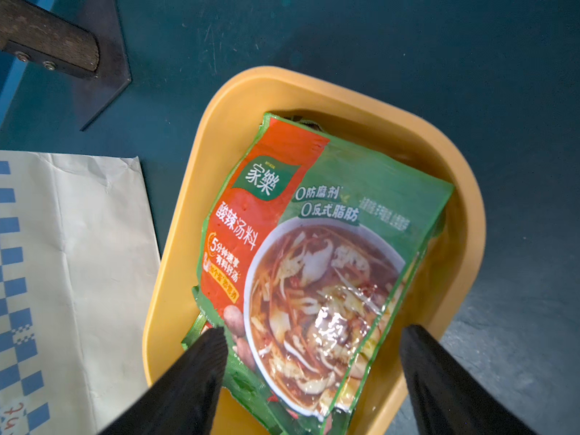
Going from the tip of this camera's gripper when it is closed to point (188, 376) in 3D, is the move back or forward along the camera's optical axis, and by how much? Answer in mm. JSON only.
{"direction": "back", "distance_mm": 25}

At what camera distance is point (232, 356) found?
0.514ft

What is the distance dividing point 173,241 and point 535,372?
0.234m

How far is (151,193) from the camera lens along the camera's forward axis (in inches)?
11.92

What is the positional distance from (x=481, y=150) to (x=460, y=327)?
102mm

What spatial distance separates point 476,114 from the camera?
13.5 centimetres

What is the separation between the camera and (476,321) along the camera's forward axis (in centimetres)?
14.2

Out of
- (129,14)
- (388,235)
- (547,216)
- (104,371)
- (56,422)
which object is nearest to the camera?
(388,235)

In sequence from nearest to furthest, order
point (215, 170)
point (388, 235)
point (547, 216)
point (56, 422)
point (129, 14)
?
1. point (388, 235)
2. point (547, 216)
3. point (215, 170)
4. point (56, 422)
5. point (129, 14)

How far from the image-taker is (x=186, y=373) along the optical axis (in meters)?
0.072

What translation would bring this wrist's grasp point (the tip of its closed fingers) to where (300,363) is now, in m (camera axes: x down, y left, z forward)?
(0.021, 0.002, 0.028)

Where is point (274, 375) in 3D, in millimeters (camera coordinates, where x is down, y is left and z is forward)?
(78, 7, 134)

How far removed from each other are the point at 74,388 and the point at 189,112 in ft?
0.822

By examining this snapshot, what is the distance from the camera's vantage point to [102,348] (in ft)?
0.800

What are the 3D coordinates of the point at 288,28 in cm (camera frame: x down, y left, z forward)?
(-14.5, 0.1, 19.6)

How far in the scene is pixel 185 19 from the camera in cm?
25.9

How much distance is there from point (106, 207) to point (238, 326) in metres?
0.215

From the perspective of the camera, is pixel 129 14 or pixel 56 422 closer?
pixel 56 422

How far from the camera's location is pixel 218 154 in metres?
0.174

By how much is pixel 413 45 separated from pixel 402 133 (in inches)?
3.62

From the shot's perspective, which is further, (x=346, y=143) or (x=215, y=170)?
(x=215, y=170)

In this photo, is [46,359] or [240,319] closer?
[240,319]

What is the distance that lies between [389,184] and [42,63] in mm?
423

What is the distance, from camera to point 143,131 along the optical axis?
305 millimetres

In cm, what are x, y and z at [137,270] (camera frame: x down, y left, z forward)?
(5.3, 16.5, 28.3)

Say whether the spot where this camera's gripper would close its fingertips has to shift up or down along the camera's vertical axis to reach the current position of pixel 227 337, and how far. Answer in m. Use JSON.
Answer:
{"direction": "down", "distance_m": 0.021}

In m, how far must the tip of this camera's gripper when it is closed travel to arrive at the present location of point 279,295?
0.035
